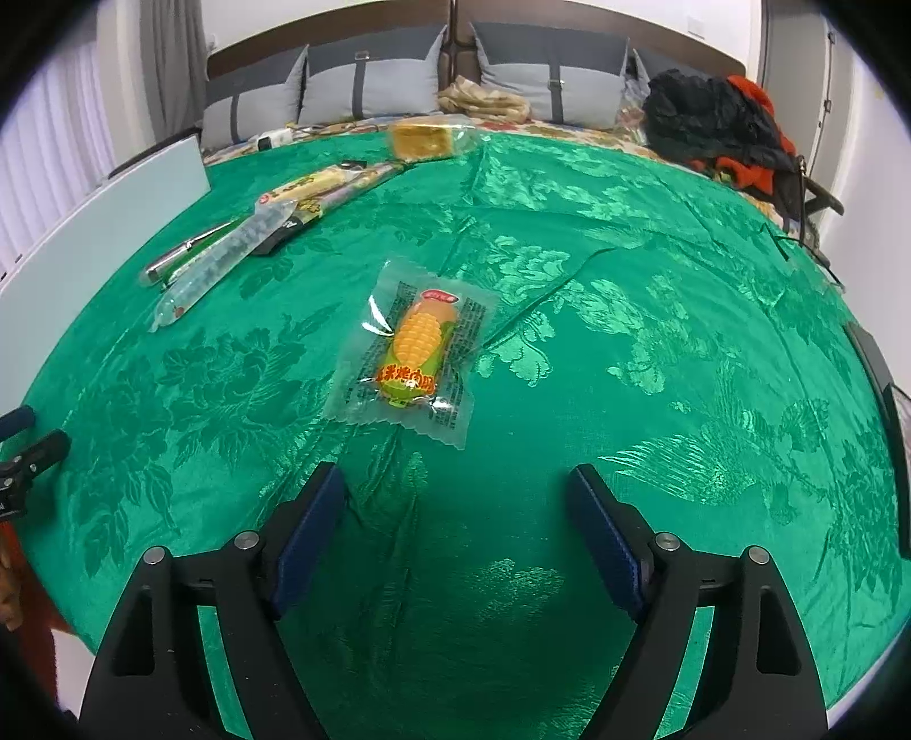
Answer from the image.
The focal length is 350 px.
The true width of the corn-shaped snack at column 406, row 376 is 0.02 m.
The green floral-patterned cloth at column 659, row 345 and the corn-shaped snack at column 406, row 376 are 0.13 m apart.
